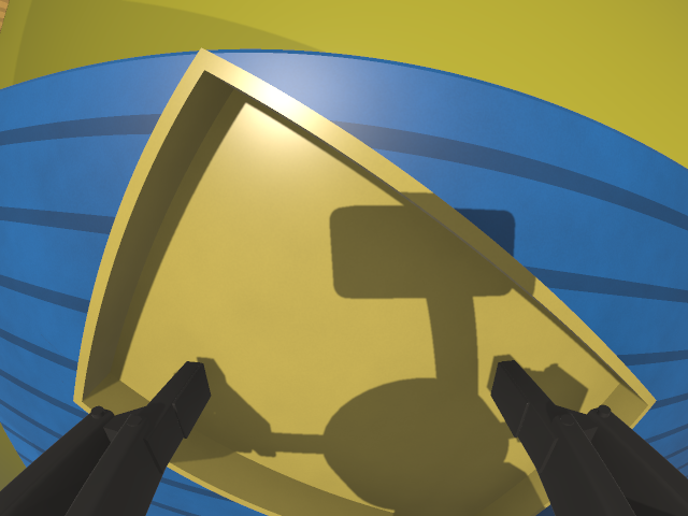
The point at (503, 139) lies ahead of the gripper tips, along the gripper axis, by 1 cm.
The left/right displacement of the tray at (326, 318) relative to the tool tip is 1 cm left.
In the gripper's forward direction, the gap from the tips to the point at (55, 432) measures 1 cm.
